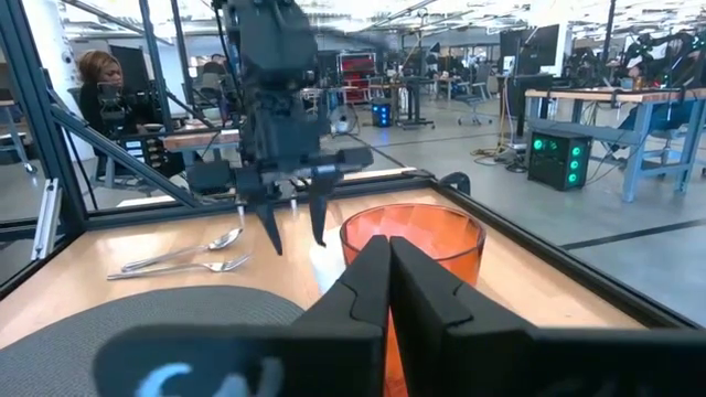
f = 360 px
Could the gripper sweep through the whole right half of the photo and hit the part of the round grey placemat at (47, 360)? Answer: no
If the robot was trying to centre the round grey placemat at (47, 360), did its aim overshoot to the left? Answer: no
